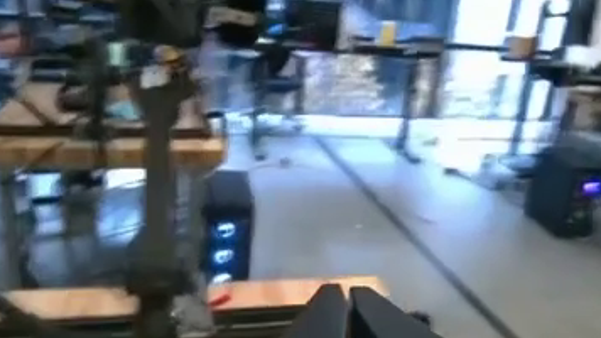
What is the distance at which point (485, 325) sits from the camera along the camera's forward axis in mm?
2534

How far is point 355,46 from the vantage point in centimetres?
492.5

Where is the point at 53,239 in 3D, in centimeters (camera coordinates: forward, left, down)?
(275.7, 124.3, 35.4)

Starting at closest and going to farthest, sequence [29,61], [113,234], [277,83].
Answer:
1. [29,61]
2. [113,234]
3. [277,83]

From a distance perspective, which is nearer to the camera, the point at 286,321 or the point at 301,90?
the point at 286,321

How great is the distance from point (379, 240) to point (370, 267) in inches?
15.36

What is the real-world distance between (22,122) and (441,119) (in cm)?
407.9

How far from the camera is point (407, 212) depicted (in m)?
3.83

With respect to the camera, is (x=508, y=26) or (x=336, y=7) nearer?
(x=336, y=7)

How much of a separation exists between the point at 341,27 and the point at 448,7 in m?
1.02

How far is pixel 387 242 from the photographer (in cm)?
332.9

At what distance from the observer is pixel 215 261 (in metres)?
2.39

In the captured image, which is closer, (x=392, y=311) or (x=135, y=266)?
(x=392, y=311)

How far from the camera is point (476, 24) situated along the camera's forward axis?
5046 millimetres

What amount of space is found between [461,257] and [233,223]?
153.8cm

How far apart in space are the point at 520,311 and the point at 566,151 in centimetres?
158.4

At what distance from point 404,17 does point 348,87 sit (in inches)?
30.16

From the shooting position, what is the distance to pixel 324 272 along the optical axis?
113.04 inches

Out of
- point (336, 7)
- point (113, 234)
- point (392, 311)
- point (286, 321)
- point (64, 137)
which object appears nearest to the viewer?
point (392, 311)

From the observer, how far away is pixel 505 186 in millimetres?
4554

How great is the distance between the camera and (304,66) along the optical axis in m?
4.99

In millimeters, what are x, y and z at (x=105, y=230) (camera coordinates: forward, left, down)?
(2877, 1020, 325)

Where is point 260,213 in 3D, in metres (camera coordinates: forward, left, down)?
(3.559, 0.255, 0.292)
